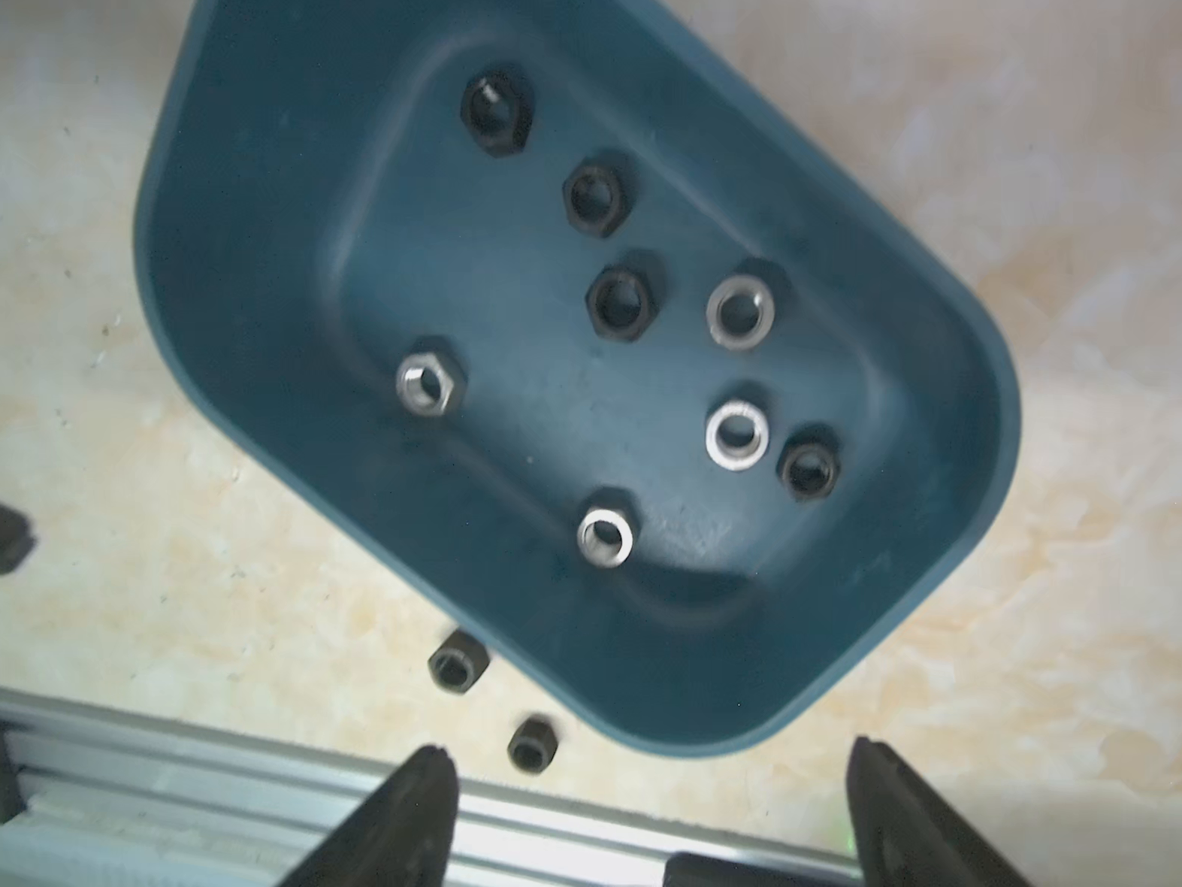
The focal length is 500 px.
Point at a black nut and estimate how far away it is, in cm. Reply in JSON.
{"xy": [496, 111], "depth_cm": 18.3}
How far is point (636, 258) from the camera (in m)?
0.194
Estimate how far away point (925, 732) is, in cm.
22.8
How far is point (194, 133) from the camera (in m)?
0.142
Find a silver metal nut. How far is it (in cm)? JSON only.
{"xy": [742, 334], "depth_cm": 18.8}
